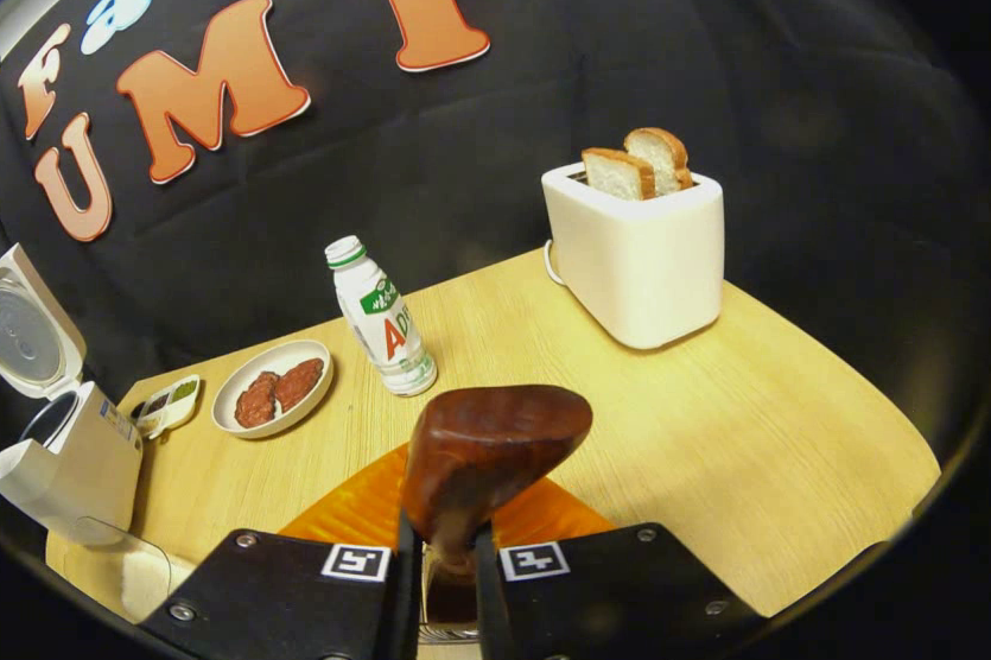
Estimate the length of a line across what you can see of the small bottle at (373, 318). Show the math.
True size ~ 5.8 cm
Edge pixels: (353, 330), (404, 302)
Apparent size = sqrt((404 - 353)**2 + (330 - 302)**2) = 58 px
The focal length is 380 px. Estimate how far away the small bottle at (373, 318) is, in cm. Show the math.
Depth = focal length * true size / apparent size = 380 * 5.8 / 58 = 38.0 cm
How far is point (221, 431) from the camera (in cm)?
43.2
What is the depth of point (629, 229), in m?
0.268
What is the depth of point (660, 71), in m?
0.524
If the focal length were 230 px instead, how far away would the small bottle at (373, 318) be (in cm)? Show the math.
Depth = focal length * true size / apparent size = 230 * 5.8 / 58 = 23.0 cm
